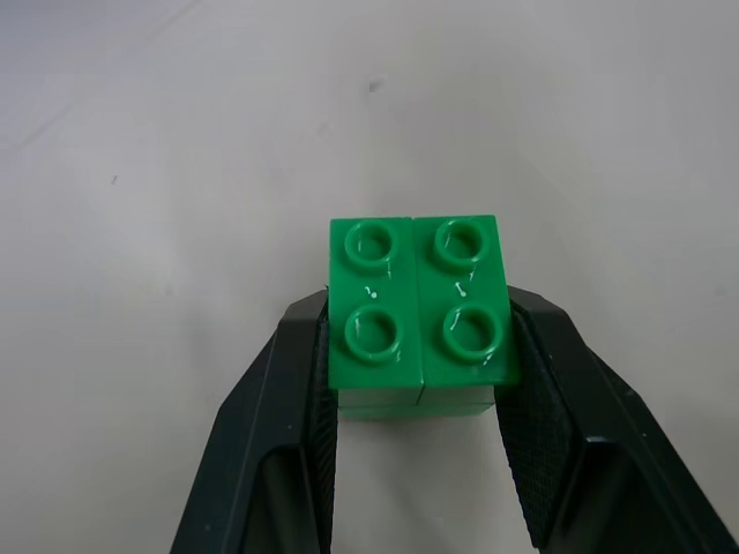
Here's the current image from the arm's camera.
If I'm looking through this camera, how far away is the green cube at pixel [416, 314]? about 8.0 cm
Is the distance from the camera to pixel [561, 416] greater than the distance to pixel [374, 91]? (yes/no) no
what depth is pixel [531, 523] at about 7.3 cm
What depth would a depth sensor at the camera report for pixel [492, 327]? about 7.6 cm
